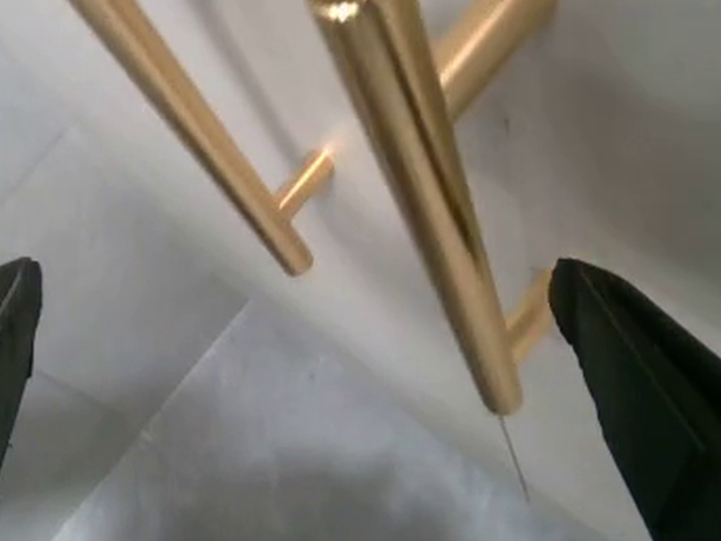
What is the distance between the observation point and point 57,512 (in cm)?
79.8

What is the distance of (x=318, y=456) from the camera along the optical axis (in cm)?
81.5

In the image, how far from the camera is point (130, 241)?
65.7 cm

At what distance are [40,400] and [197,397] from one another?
0.732ft

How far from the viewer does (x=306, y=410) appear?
2.775 ft

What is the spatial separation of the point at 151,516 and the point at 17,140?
20.28 inches

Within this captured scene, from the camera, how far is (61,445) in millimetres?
739

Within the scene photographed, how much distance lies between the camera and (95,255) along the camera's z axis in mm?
635

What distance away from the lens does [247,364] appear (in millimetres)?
886

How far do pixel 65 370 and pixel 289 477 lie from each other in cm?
29.6

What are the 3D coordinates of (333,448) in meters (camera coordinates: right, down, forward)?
(-0.033, 0.212, 0.814)

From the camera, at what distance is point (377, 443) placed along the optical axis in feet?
2.631

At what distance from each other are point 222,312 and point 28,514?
1.110ft

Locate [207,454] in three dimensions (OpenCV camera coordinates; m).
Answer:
(-0.193, 0.235, 0.847)

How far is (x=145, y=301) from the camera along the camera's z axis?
715 millimetres

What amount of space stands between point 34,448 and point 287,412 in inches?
11.98

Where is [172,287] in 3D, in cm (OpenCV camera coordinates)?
(-20.5, 1.8, 73.1)

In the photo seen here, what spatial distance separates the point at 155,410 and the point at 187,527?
0.148 meters
